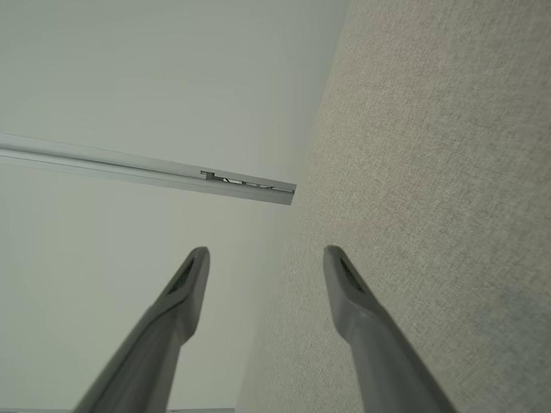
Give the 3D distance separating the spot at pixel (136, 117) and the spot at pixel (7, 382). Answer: 39 inches.
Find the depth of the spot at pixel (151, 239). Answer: 30 inches.
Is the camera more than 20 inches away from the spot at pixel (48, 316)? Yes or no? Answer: Yes.
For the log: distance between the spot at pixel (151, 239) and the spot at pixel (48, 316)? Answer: 17 inches.
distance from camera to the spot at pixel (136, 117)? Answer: 26 inches.
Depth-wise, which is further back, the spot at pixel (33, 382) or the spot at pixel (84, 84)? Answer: The spot at pixel (33, 382).
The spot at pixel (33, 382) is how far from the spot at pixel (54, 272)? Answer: 19 inches.
